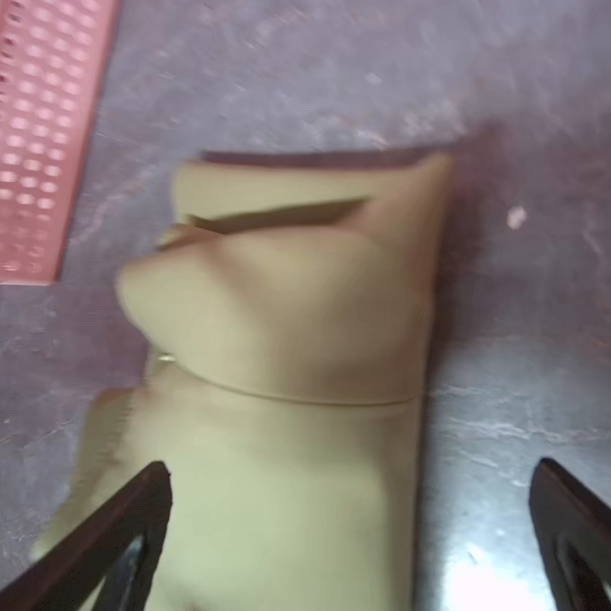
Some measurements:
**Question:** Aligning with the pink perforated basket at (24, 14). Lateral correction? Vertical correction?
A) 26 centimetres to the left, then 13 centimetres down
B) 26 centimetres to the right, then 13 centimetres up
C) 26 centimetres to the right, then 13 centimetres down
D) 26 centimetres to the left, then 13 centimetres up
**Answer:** D

